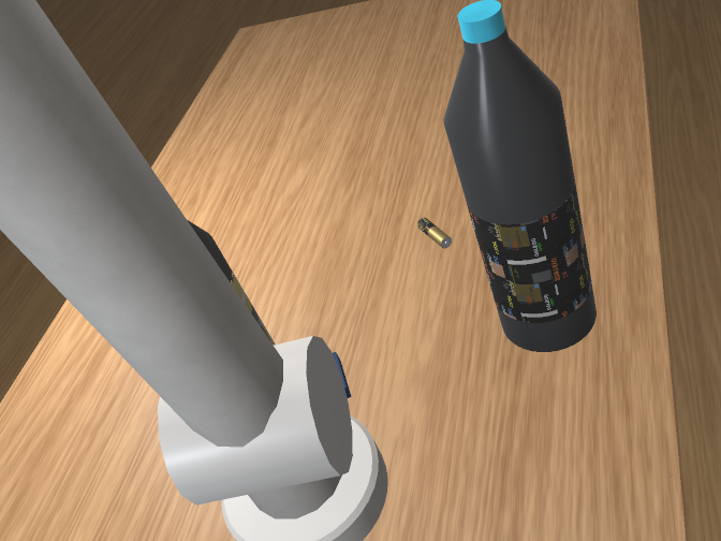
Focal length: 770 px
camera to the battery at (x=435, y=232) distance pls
Roughly 33.0 inches
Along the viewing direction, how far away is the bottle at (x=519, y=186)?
Roughly 22.3 inches
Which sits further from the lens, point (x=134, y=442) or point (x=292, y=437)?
Point (x=134, y=442)
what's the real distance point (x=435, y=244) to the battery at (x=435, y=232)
Roughly 0.6 inches
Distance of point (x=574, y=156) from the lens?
Roughly 34.6 inches
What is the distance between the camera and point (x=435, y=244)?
Roughly 33.3 inches
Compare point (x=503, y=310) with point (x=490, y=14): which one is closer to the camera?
Point (x=490, y=14)
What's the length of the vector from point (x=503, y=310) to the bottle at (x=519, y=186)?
Roughly 6.0 inches
